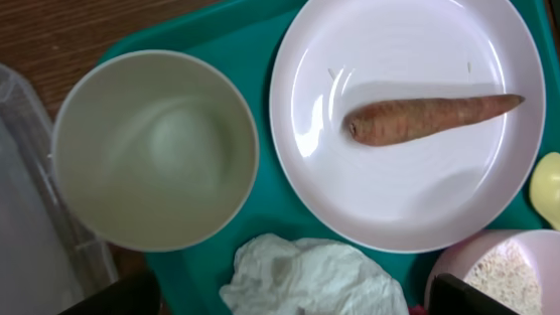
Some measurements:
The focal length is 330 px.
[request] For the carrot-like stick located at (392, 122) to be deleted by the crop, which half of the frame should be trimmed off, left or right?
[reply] right
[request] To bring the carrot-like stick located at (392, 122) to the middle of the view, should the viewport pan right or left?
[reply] right
